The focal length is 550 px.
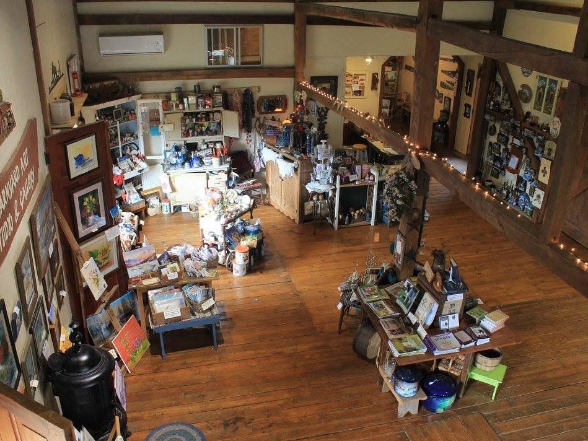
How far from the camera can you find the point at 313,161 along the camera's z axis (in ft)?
31.1

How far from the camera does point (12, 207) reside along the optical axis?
359 cm

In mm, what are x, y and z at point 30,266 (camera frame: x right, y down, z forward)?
(-1948, 341, 4022)

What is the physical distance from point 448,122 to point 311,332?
28.5 feet

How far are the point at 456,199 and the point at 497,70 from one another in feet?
8.47

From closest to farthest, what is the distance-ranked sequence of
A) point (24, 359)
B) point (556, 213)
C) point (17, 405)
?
point (17, 405) < point (24, 359) < point (556, 213)

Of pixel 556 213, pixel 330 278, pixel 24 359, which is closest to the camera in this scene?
pixel 24 359

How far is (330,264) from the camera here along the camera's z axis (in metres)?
8.65

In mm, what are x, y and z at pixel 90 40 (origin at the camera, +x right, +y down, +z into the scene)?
(-3454, -3058, 9276)

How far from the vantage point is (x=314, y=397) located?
235 inches

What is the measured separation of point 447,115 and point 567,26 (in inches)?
185

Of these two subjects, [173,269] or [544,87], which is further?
[544,87]

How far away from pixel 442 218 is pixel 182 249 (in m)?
5.12

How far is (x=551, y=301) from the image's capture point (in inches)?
305

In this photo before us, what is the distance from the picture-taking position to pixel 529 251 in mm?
4643

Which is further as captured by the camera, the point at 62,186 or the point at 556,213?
the point at 62,186

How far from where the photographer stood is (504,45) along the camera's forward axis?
4782 mm

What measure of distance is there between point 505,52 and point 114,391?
14.2 ft

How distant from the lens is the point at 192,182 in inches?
403

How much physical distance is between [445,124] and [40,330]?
1149 centimetres

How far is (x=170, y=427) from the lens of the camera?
470 cm

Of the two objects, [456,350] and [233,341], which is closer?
[456,350]

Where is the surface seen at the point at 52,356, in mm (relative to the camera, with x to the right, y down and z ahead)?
(-1663, 936, 3754)
